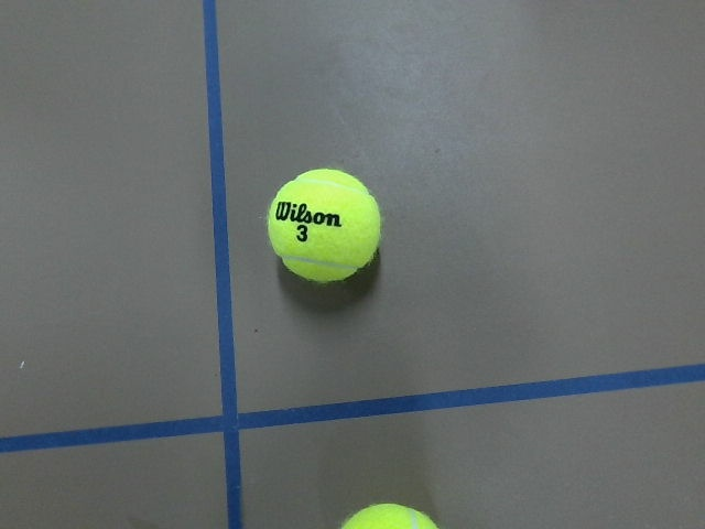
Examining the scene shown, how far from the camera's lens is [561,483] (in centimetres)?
31.0

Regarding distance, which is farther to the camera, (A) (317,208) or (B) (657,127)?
(B) (657,127)

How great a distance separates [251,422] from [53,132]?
10.40 inches

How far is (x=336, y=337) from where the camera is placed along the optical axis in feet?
1.107

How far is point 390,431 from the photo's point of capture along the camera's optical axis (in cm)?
32.4

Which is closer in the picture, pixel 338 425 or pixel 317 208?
pixel 317 208

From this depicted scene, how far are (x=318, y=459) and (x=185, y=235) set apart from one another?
178mm

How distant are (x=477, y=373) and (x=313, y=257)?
13.1cm

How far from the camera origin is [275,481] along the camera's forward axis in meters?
0.325

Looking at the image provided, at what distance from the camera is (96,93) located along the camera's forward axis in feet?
1.269

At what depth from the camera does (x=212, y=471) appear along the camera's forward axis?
0.330 meters

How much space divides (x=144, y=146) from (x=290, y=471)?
252 millimetres

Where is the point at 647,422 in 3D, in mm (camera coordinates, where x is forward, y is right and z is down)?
(311, 181, 98)

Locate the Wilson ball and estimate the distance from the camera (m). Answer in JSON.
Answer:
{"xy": [325, 224], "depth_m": 0.284}

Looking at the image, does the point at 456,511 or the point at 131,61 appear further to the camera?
the point at 131,61

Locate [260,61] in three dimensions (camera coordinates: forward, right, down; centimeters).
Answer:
(37.8, -6.9, -15.0)

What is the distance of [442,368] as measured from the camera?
0.328 metres

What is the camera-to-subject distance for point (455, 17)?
369mm
